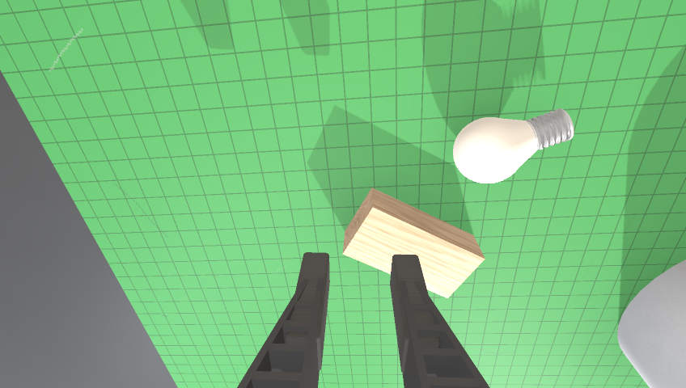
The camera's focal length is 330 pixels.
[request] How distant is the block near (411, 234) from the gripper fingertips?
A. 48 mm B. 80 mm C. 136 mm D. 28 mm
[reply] D
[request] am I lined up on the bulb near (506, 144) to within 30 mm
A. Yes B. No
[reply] B
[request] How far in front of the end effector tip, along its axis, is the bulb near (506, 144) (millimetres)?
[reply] 11 mm.
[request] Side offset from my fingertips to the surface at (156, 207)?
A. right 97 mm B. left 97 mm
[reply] B
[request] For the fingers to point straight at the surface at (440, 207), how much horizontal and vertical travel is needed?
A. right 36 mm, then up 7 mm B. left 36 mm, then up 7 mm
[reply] A
